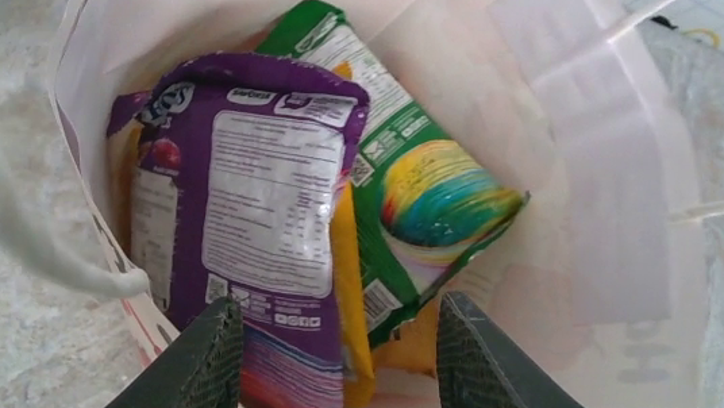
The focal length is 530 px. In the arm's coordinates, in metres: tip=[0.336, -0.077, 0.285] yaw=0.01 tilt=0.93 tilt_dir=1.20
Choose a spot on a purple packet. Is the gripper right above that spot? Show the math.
Purple packet: pixel (249, 137)
Spot straight below the gripper: (145, 335)
Offset right in the picture ≈ 0.007 m
Offset up in the picture ≈ 0.068 m
Picture right, in the arm's axes = (cos(yaw), sin(yaw)) = (cos(0.01), sin(0.01)) = (1.000, 0.010)
Picture up, in the arm's axes = (-sin(yaw), cos(yaw)) = (-0.010, 1.000)
Move = offset right × picture right + offset up × picture up = 0.007 × (1.000, 0.010) + 0.068 × (-0.010, 1.000) = (0.006, 0.068) m
Goal = tip + move = (0.336, -0.077) + (0.006, 0.068) = (0.342, -0.009) m
Length of the move = √(0.006² + 0.068²) = 0.068 m
Lined up (within 0.02 m)? 0.068 ≥ 0.02, so no
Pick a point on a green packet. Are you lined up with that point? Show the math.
Green packet: pixel (430, 204)
Spot straight below the gripper: (145, 335)
Offset right in the picture ≈ 0.099 m
Offset up in the picture ≈ 0.055 m
Picture right, in the arm's axes = (cos(yaw), sin(yaw)) = (cos(0.01), sin(0.01)) = (1.000, 0.010)
Picture up, in the arm's axes = (-sin(yaw), cos(yaw)) = (-0.010, 1.000)
Move = offset right × picture right + offset up × picture up = 0.099 × (1.000, 0.010) + 0.055 × (-0.010, 1.000) = (0.098, 0.056) m
Goal = tip + move = (0.336, -0.077) + (0.098, 0.056) = (0.434, -0.021) m
Length of the move = √(0.098² + 0.056²) = 0.113 m
Lined up (within 0.02 m)? 0.113 ≥ 0.02, so no
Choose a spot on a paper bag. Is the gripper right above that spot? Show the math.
Paper bag: pixel (484, 4)
Spot straight below the gripper: (145, 335)
Offset right in the picture ≈ 0.105 m
Offset up in the picture ≈ 0.138 m
Picture right, in the arm's axes = (cos(yaw), sin(yaw)) = (cos(0.01), sin(0.01)) = (1.000, 0.010)
Picture up, in the arm's axes = (-sin(yaw), cos(yaw)) = (-0.010, 1.000)
Move = offset right × picture right + offset up × picture up = 0.105 × (1.000, 0.010) + 0.138 × (-0.010, 1.000) = (0.104, 0.139) m
Goal = tip + move = (0.336, -0.077) + (0.104, 0.139) = (0.440, 0.062) m
Length of the move = √(0.104² + 0.139²) = 0.174 m
Lined up (within 0.02 m)? 0.174 ≥ 0.02, so no
